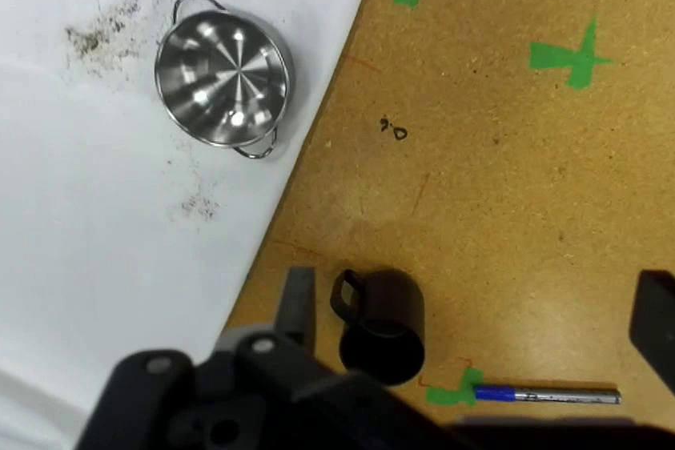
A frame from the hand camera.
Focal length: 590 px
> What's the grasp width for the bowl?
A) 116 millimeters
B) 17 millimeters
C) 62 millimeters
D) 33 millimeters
A
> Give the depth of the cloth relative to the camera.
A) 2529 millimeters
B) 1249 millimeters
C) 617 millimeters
C
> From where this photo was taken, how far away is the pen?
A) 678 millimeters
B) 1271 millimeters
A
